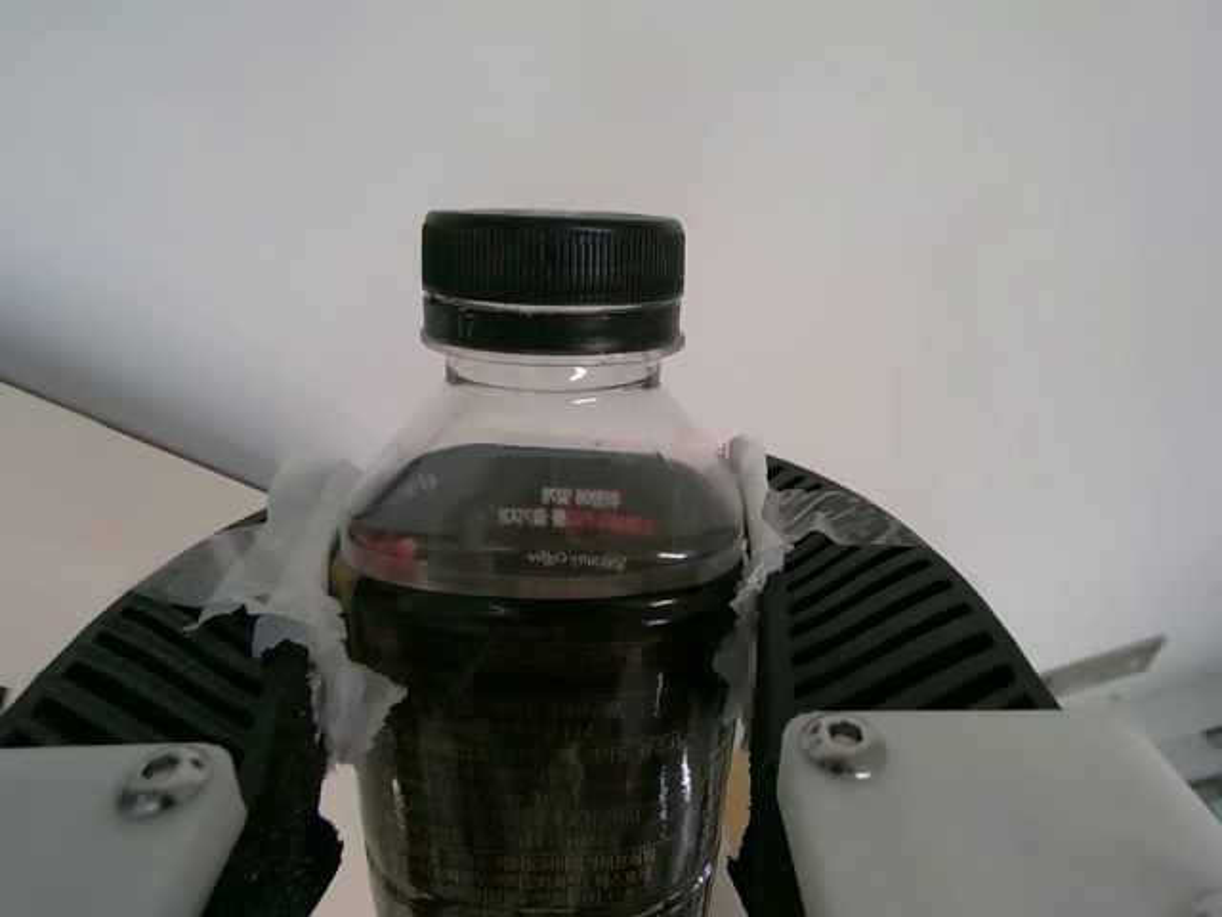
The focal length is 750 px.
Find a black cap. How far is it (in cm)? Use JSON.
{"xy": [604, 266], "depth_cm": 9.4}
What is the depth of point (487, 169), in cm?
47.9
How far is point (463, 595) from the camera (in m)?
0.09
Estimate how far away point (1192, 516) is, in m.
1.04
